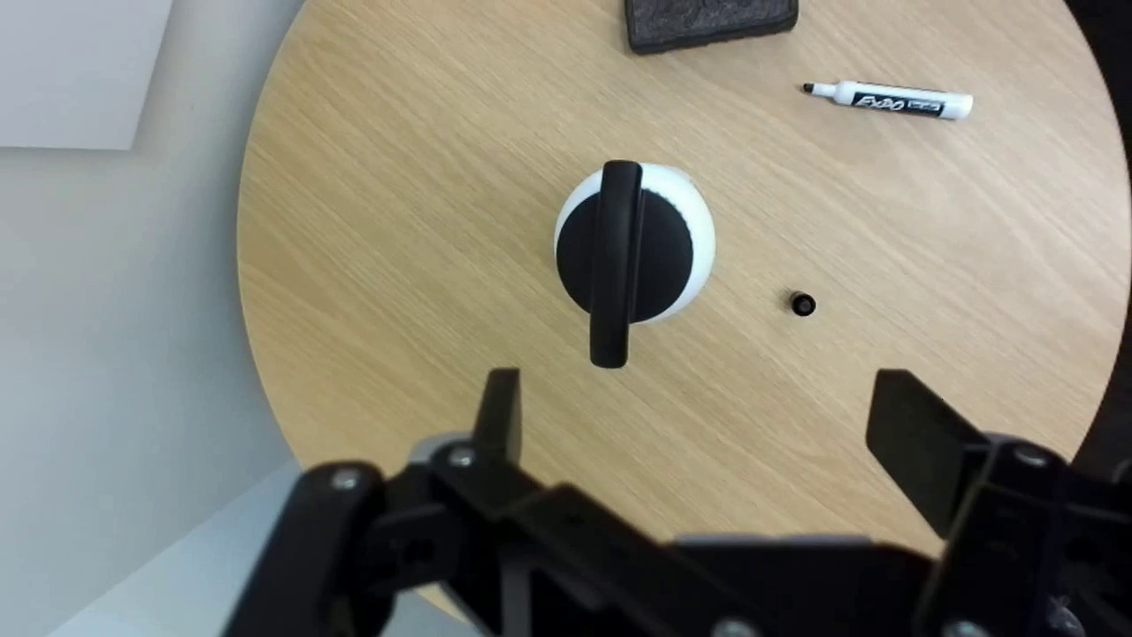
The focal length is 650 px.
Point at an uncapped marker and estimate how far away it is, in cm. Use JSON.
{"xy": [903, 99], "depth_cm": 47.9}
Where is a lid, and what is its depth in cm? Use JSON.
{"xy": [802, 303], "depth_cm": 52.0}
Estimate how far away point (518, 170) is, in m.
0.562
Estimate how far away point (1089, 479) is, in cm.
11.6
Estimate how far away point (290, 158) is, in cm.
59.8
